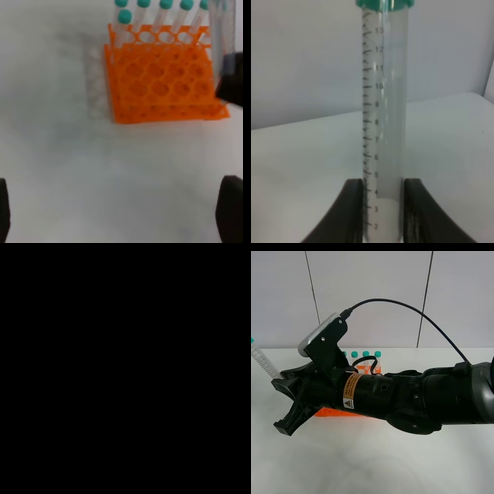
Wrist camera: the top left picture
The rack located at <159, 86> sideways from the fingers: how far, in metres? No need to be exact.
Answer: 0.09 m right
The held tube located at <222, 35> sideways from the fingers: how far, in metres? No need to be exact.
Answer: 0.08 m right
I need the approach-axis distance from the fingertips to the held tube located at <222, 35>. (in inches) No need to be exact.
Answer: ~5 in
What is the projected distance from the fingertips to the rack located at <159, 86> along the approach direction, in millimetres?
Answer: ~379 mm
